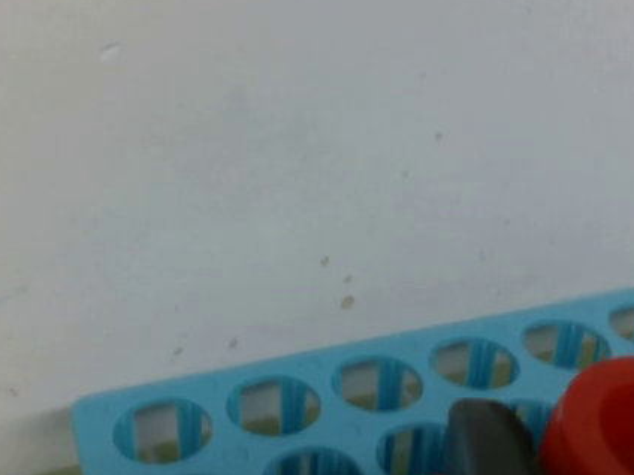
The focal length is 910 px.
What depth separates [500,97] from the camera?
30.8cm

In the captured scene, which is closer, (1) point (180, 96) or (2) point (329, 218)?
(1) point (180, 96)

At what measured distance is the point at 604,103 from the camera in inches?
12.76

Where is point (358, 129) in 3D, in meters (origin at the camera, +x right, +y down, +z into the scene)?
(0.013, -0.035, 0.297)

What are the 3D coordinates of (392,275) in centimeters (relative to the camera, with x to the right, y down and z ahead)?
(2.7, 1.4, 33.2)

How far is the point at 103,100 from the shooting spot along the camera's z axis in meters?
0.265

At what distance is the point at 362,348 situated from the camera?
0.970ft

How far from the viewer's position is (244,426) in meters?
0.289

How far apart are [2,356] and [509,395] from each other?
0.532 feet

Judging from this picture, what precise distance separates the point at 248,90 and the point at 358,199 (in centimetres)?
5.8

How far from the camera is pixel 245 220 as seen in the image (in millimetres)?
300

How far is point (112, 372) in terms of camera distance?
0.312m

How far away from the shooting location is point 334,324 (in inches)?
13.08

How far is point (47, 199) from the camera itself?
274 millimetres

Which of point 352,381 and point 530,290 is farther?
point 530,290

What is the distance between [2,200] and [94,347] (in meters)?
0.063

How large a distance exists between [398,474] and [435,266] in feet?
0.305

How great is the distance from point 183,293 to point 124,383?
0.040m

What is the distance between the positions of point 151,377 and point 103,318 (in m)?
0.030

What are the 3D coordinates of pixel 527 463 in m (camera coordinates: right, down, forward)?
(0.022, 0.024, 0.096)

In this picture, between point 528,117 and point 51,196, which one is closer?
point 51,196
